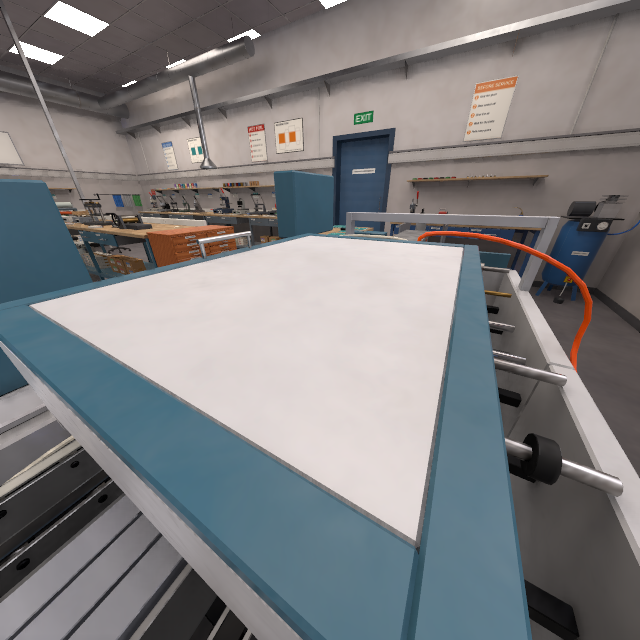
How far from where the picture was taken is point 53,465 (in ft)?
1.20

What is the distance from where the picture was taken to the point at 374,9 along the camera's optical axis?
314.3cm

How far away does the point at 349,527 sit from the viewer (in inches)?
3.92

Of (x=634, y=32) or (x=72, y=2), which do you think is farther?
(x=72, y=2)

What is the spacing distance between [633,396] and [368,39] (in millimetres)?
4979

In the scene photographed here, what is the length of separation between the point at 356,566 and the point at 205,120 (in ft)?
23.54

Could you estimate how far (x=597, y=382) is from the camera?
1.70 m

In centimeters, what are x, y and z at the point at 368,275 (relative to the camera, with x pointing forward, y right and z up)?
(42.4, 8.8, 8.0)

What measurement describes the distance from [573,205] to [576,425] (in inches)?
139.81

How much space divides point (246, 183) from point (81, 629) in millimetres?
6045

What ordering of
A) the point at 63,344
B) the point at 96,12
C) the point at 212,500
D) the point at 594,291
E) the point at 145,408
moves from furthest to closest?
the point at 96,12, the point at 594,291, the point at 63,344, the point at 145,408, the point at 212,500

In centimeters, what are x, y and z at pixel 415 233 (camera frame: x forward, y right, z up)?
(130.9, 53.3, 48.3)

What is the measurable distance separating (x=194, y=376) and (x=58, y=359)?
13.0cm

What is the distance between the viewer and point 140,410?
15.5cm

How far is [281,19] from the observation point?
11.773ft

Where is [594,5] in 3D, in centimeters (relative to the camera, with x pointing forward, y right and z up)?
(224.9, 263.1, 301.4)

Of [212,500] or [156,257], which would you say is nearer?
[212,500]

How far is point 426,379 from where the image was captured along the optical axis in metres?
0.18

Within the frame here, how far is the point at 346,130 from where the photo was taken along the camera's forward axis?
387.6cm

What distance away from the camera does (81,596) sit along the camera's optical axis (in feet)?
0.71

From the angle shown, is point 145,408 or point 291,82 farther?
point 291,82

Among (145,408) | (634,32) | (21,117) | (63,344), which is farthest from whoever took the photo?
(21,117)

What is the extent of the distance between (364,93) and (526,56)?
1.95 meters
